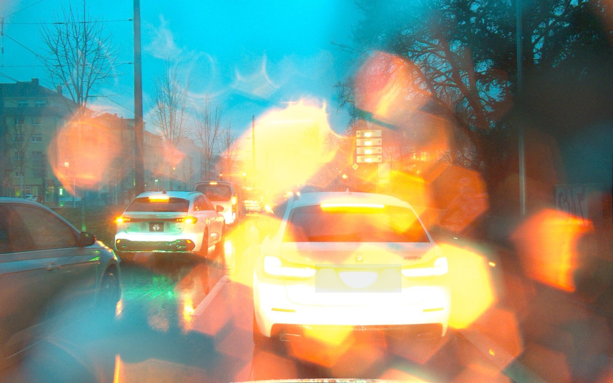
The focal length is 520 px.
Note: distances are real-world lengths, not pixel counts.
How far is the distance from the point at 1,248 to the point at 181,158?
6.83m

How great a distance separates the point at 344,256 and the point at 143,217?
23.3 ft

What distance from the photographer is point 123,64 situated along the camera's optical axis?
14.2 meters

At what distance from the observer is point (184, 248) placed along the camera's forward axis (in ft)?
34.3

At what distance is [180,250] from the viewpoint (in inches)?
413

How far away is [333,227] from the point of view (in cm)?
427

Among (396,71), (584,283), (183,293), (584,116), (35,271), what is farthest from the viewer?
(396,71)

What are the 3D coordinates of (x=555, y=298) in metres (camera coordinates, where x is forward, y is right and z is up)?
(7.48, 3.54, -1.52)

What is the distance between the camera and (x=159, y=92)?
23809 mm

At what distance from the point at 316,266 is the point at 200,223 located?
695 centimetres

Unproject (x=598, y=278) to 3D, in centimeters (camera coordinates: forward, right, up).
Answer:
(824, 458, -137)

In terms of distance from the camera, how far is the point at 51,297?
13.8 feet

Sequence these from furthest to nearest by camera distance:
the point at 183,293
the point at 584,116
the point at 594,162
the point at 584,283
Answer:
the point at 594,162, the point at 183,293, the point at 584,116, the point at 584,283

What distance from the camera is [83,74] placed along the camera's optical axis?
44.3 feet

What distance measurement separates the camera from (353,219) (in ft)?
14.1

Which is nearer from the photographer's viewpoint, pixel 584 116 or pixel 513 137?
pixel 584 116

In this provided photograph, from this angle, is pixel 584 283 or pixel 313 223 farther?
pixel 584 283

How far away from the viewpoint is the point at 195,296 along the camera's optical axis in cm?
1050

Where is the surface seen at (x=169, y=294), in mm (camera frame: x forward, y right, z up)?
(10309, -2851, -2016)

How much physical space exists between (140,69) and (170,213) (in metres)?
10.3

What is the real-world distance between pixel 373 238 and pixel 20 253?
2.75 meters

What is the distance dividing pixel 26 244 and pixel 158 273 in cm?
650
